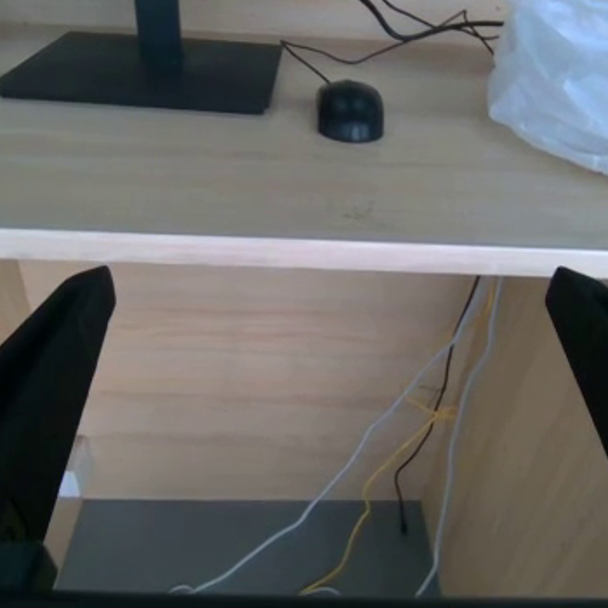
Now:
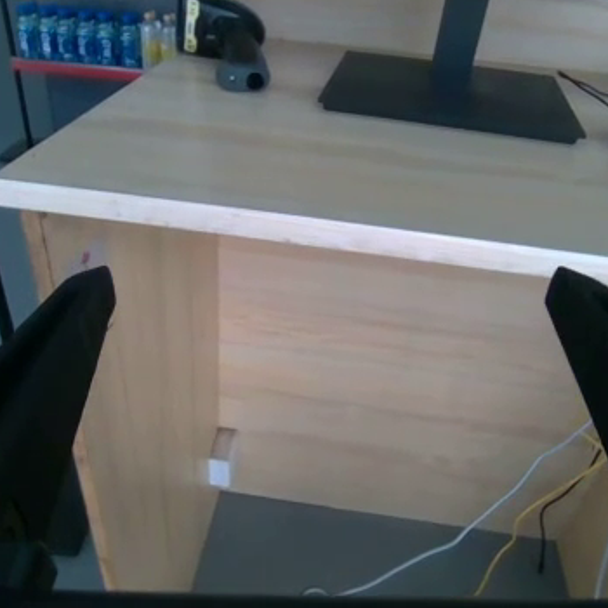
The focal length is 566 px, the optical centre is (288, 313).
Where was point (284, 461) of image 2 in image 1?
[138, 460]
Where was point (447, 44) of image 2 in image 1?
[146, 17]
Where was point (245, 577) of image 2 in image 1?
[105, 584]
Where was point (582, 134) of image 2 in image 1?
[268, 104]
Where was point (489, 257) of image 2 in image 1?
[48, 248]
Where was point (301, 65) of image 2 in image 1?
[5, 49]
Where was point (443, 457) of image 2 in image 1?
[294, 436]
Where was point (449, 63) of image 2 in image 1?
[153, 38]
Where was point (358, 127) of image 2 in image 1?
[20, 114]
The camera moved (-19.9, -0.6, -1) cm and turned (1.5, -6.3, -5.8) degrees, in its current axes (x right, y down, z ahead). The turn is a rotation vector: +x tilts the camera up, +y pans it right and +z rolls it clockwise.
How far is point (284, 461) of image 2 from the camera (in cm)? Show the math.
In image 1: (138, 460)
Lens distortion: small
With the camera's turn undone = (138, 460) rotated by (-1.5, 6.3, 5.8) degrees = (188, 460)
Shift in x = 188 - 284 = -96 px
Pixels from centre = 188 - 288 = -100 px
Depth = (focal length × move right - pixels from centre × move ahead) / shift = (566 × (-19.9) - (-100) × (-1)) / (-96) = (-11263.4 - 100) / (-96) = -11363.4 / (-96) = 118.4 cm
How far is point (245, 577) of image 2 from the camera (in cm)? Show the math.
In image 1: (105, 584)
Lens distortion: small
With the camera's turn undone = (105, 584) rotated by (-1.5, 6.3, 5.8) degrees = (143, 577)
Shift in x = 143 - 245 = -102 px
Pixels from centre = 143 - 288 = -145 px
Depth = (focal length × move right - pixels from centre × move ahead) / shift = (566 × (-19.9) - (-145) × (-1)) / (-102) = (-11263.4 - 145) / (-102) = -11408.4 / (-102) = 111.8 cm
